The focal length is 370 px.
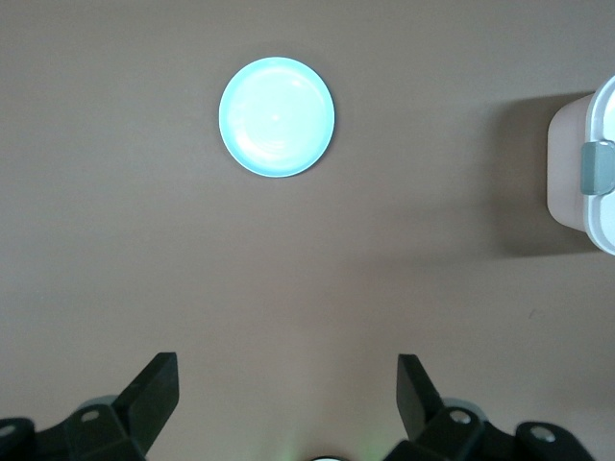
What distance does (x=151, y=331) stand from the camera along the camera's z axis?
681 millimetres

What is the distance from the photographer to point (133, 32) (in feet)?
1.96

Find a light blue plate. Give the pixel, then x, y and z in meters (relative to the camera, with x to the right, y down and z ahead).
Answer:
[277,117], at (-0.054, -0.189, 0.602)

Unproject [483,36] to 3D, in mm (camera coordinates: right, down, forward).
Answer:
(269, -309, 574)

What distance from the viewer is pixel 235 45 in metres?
0.59

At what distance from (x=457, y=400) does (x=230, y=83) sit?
0.68 metres

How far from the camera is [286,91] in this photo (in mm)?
593

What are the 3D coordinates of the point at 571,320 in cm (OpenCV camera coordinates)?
(45.4, 14.9, 64.3)

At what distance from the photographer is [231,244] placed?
64.7 centimetres

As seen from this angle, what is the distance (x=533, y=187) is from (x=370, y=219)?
27.2cm

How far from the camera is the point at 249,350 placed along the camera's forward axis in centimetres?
67.8

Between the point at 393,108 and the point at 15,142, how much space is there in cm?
64.2

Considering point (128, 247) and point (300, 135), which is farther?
point (128, 247)

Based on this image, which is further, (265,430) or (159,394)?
(265,430)

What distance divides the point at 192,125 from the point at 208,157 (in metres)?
0.06

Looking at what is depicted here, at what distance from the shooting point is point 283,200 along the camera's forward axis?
2.068 feet

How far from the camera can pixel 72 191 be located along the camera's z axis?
644 mm
